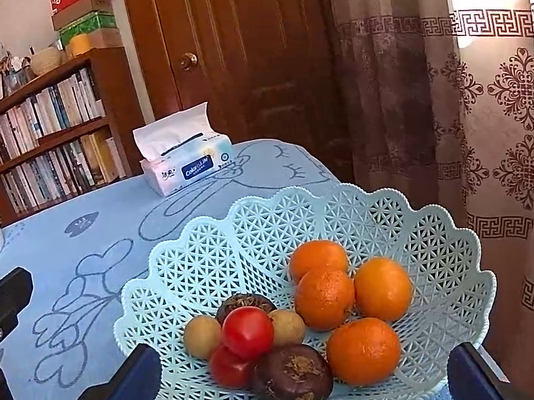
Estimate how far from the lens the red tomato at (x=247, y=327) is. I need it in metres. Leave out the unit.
0.179
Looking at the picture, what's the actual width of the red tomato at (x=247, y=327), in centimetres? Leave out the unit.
2.7
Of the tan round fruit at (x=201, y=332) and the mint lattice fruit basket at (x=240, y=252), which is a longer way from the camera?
mint lattice fruit basket
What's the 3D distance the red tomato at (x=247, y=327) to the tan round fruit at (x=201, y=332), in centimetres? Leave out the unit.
4.2
